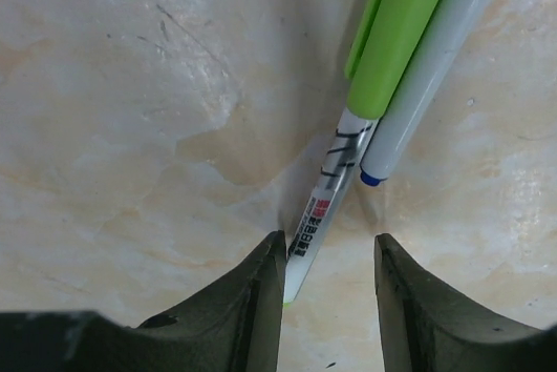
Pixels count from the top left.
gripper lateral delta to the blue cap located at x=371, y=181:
Right by 0.012m.
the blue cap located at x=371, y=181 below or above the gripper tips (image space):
Above.
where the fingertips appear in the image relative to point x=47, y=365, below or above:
Above.
